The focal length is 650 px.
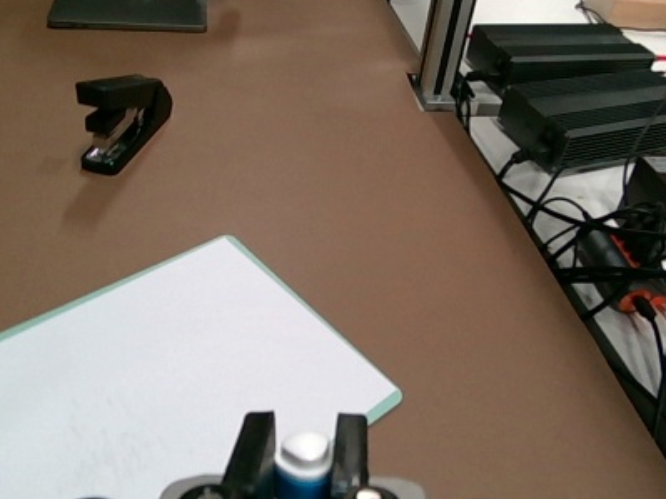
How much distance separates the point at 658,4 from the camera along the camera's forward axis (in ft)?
3.688

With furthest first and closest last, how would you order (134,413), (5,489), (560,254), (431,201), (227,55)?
(227,55) > (431,201) > (560,254) > (134,413) > (5,489)

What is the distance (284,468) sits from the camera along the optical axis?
0.146 meters

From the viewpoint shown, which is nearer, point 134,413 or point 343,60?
point 134,413

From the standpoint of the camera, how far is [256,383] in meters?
0.464

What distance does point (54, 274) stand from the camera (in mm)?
525

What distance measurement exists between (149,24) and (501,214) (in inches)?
22.08

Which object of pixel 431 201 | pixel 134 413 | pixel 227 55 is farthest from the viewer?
pixel 227 55

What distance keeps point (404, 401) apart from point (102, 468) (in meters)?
0.205

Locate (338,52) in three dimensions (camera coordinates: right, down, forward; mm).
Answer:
(7, -280, 906)

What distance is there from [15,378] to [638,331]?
494 millimetres

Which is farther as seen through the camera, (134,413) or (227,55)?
(227,55)

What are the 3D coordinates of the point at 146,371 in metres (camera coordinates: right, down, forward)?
(-0.131, 0.085, 0.462)

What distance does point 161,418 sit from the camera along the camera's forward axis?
17.14 inches

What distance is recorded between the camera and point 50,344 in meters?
0.471

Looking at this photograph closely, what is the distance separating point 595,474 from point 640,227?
0.245 m

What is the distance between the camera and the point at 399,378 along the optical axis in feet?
1.585

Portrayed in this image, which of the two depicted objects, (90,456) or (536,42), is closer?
(90,456)

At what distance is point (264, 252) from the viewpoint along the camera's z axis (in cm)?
57.0

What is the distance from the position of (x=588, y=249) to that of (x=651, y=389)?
0.146m

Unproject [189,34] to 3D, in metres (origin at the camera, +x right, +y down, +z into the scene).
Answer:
(-0.200, -0.301, 0.894)

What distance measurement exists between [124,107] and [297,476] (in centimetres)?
55.0

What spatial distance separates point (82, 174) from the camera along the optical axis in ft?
2.061
